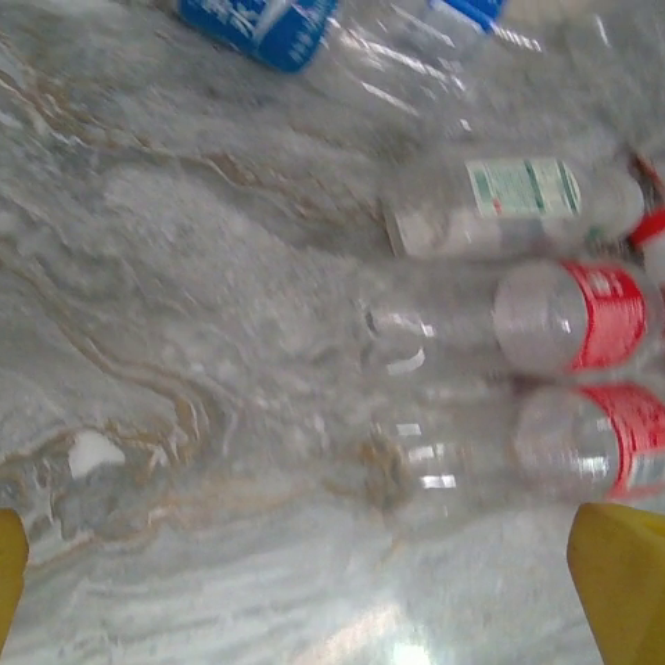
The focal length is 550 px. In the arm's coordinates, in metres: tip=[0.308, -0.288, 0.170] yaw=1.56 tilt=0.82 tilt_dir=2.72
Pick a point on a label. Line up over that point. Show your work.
Label: pixel (644, 426)
Going straight down, the gripper lands at: (151, 510)
Offset right in the image ~ 0.226 m
Offset up in the image ~ 0.039 m
Image right, in the arm's axes = (cos(yaw), sin(yaw)) = (cos(1.56), sin(1.56)) = (0.011, 1.000)
Image up, in the arm's axes = (-sin(yaw), cos(yaw)) = (-1.000, 0.011)
Move = offset right * image right + offset up * image up = 0.226 * (0.011, 1.000) + 0.039 * (-1.000, 0.011) = (-0.037, 0.226) m
Goal = tip + move = (0.308, -0.288) + (-0.037, 0.226) = (0.271, -0.062) m
Distance to move = sqrt((-0.037)**2 + 0.226**2) = 0.229 m
Lined up before moving (within 0.02 m)? 0.229 >= 0.02, so no
